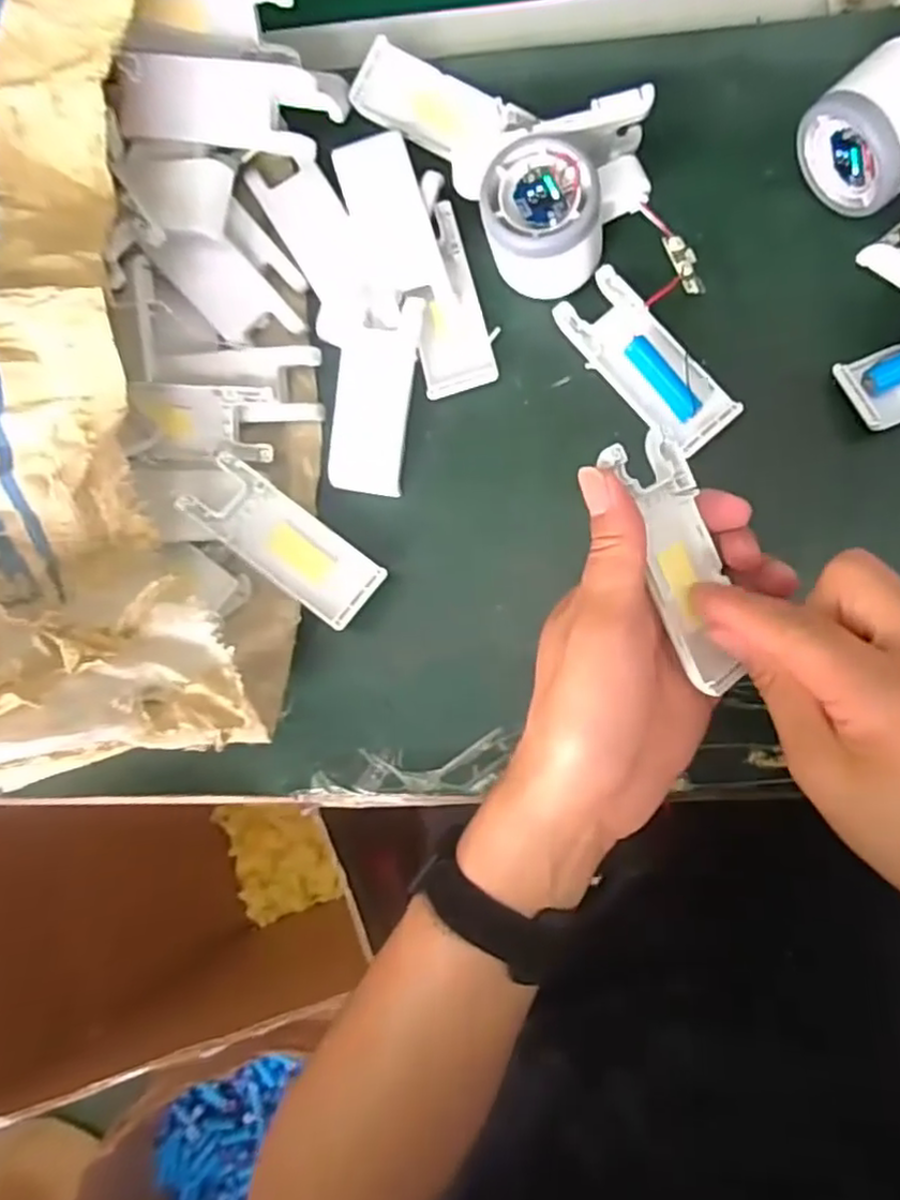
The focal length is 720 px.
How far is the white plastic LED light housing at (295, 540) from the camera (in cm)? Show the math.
Edge pixels: (179, 496), (346, 626)
Actual size ~ 11.0 cm
Size in the image = sqrt((346 - 179)**2 + (626 - 496)**2) = 212 px
Depth = focal length * actual size / size in the image = 720 * 11.0 / 212 = 37.4 cm
